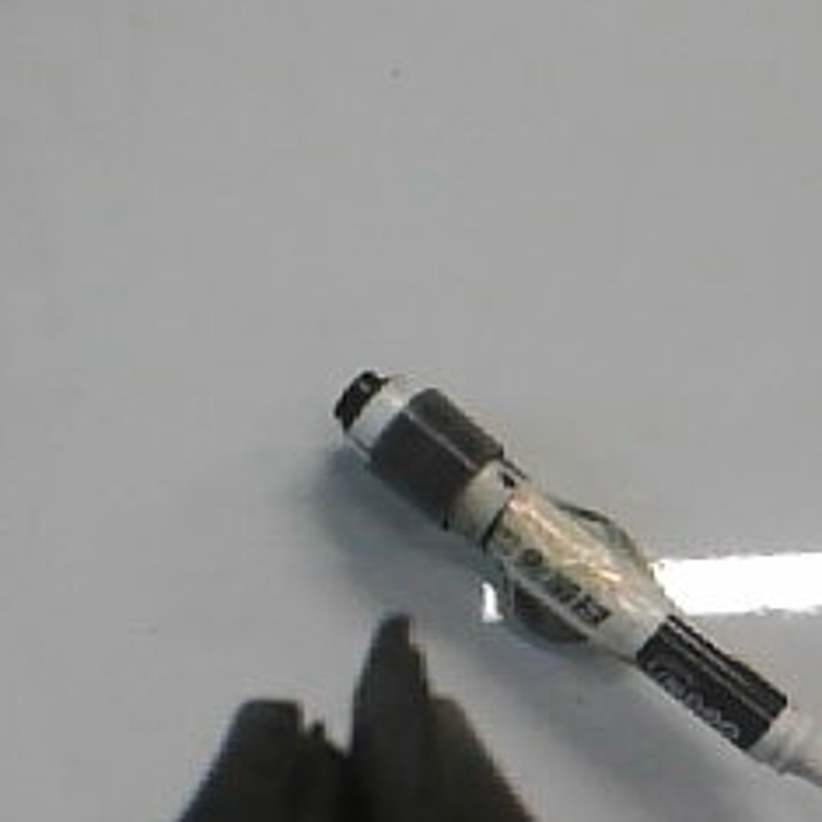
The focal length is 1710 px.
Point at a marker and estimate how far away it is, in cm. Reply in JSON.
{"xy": [575, 575], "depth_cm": 34.3}
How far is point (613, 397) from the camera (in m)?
0.376
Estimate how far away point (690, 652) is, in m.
0.339
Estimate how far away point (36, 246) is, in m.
0.384
